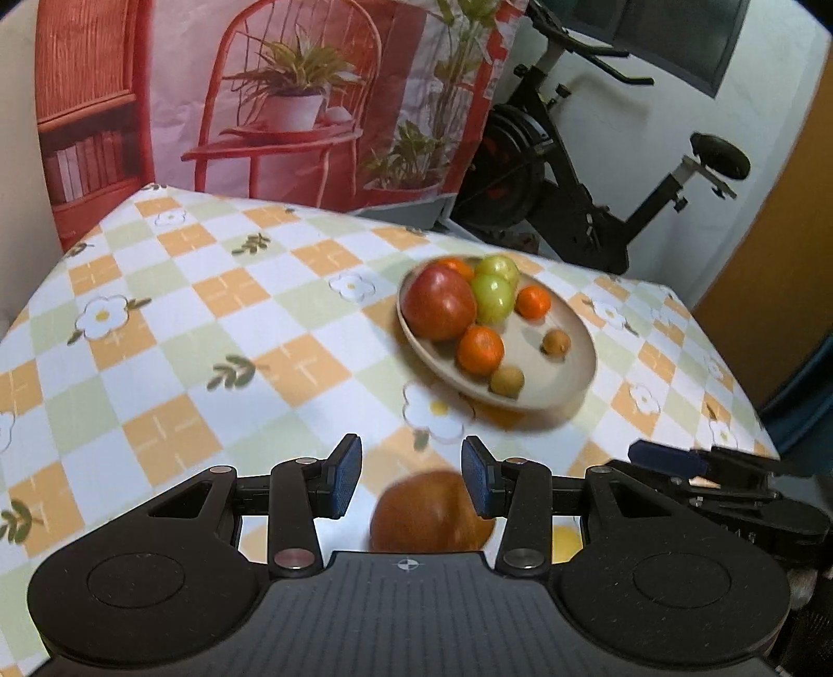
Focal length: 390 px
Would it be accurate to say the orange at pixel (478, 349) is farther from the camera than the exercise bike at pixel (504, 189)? No
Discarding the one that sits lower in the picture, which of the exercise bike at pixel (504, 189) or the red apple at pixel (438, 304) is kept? The exercise bike
